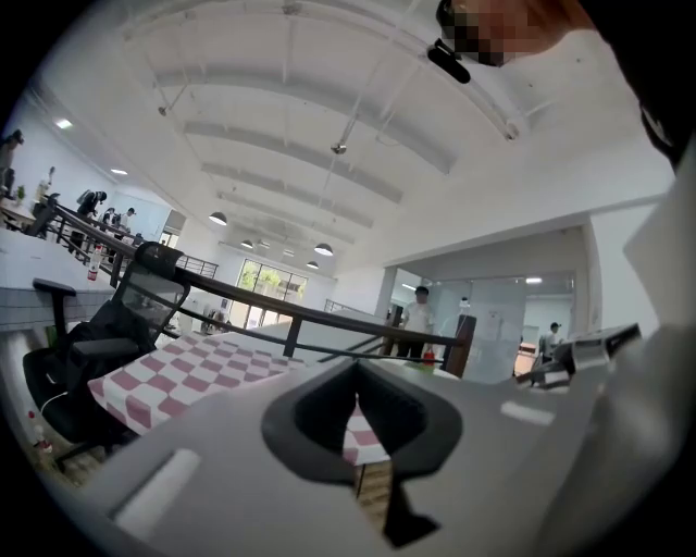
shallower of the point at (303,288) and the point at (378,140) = the point at (378,140)
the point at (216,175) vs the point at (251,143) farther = the point at (216,175)
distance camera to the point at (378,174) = 3.07 m
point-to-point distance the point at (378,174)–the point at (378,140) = 1.18 m
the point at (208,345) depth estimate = 0.59 m
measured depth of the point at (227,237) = 5.20 m
